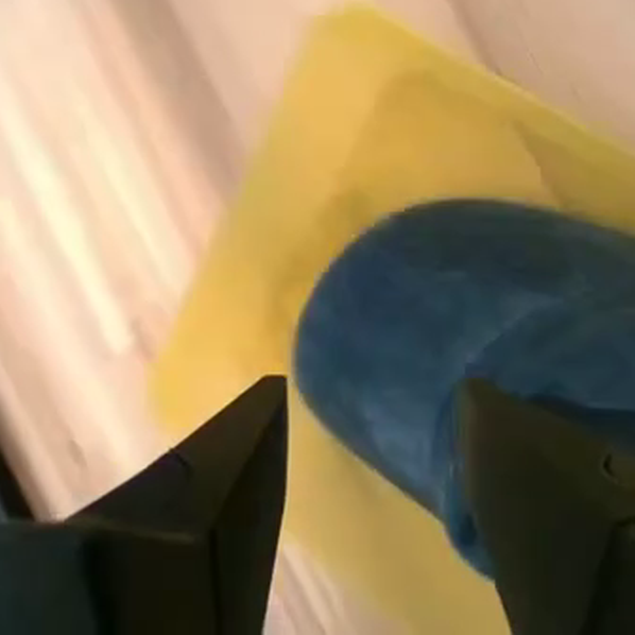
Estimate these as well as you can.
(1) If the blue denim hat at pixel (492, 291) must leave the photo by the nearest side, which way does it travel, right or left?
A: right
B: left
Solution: A
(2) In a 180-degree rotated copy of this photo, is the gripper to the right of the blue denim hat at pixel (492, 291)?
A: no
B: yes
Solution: B
